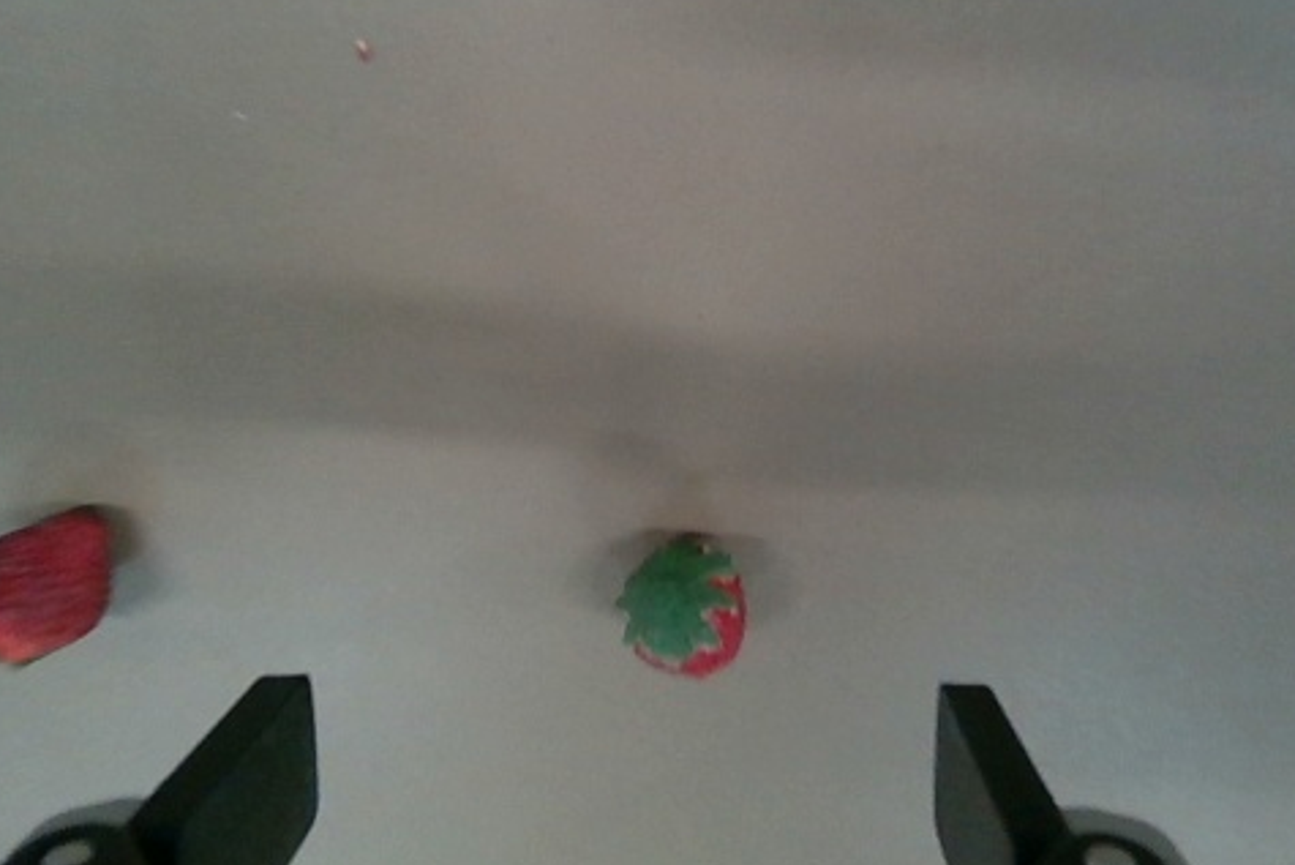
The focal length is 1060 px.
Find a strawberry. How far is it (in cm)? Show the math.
Position in the image: (34, 598)
Endpoints: (18, 529), (64, 646)
Apparent size = sqrt((64 - 18)^2 + (646 - 529)^2) = 126 px
Real size: about 3.1 cm
Distance = focal length * real size / apparent size = 1060 * 3.1 / 126 = 26.1 cm
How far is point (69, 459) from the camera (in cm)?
25.7
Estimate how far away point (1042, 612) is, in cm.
28.3
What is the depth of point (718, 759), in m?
0.310
